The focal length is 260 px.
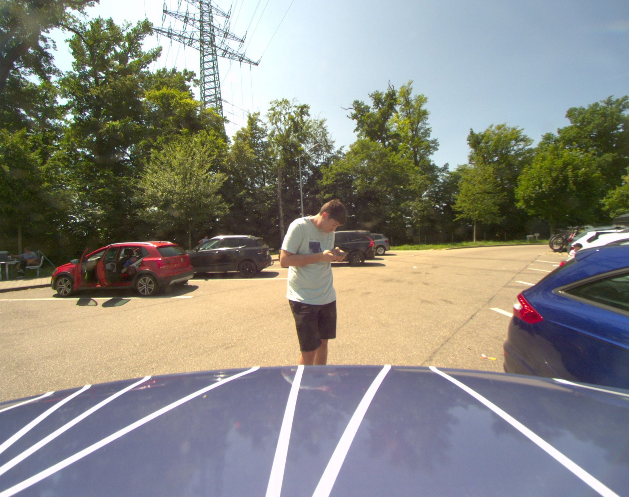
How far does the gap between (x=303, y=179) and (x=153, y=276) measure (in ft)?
82.7

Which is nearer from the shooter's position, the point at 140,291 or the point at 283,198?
the point at 140,291

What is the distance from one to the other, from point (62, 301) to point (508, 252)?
23.5m

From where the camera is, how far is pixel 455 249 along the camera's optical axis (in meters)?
21.7

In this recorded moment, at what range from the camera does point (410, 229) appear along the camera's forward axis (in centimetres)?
3292

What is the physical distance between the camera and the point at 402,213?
95.7ft

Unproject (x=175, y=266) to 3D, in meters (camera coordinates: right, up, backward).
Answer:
(-3.98, -0.51, -7.15)

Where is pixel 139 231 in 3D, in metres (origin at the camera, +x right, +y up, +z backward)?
(-13.84, 1.34, -19.51)

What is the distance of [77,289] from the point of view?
6.21 m

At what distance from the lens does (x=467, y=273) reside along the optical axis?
10.2 meters

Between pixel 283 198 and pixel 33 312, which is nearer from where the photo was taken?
pixel 33 312

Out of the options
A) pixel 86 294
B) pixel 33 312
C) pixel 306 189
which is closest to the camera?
pixel 33 312

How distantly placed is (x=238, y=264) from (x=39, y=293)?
6.39 meters

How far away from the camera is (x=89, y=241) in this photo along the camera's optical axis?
18241mm

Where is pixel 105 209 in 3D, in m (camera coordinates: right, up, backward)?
(-17.42, 3.28, -20.25)

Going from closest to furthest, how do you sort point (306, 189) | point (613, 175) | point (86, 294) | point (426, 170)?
point (86, 294), point (306, 189), point (426, 170), point (613, 175)

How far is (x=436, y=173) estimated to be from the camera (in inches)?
1542

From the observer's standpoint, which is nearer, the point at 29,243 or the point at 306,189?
the point at 29,243

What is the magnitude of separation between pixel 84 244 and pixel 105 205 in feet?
14.3

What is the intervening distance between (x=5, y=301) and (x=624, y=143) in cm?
7678

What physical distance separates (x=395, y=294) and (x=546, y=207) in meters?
33.0

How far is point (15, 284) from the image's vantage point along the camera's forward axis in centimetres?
920

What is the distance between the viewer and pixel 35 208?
37.3 ft
